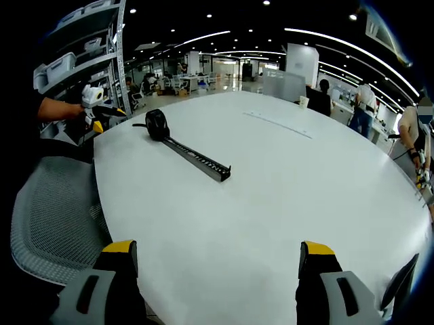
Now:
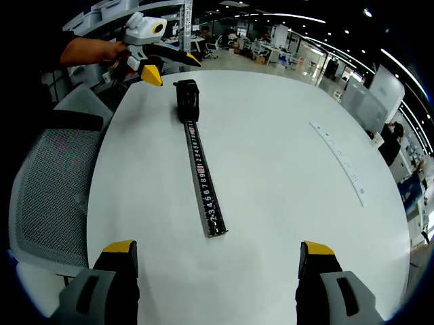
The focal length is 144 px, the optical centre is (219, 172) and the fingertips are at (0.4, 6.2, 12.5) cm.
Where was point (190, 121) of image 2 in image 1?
[165, 137]
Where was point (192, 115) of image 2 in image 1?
[164, 134]
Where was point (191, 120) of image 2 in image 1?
[166, 136]
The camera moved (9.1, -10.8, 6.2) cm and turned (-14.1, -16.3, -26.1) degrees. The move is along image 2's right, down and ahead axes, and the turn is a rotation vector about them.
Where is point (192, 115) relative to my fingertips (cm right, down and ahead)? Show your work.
In image 1: (164, 134)
Lens distortion: small
With the camera's turn undone = (164, 134) rotated by (14.1, 16.3, 26.1) degrees = (234, 83)
Shift in x = 234 - 192 = 42 px
Pixels from centre = 234 - 219 = 15 px
Depth = (focal length × move right - pixels from centre × move ahead) / shift = (144 × 9.1 - 15 × 6.2) / 42 = (1310.4 - 93) / 42 = 1217.4 / 42 = 29.0 cm
Right of the camera ≈ -5.9 cm
Down from the camera ≈ -12.4 cm
From the fingertips = (right, down, depth) - fingertips = (-5.9, -12.4, 29.0) - (0.4, 6.2, 12.5) = (-6.3, -18.6, 16.5) cm
Would closing now pinch that exact spot? no
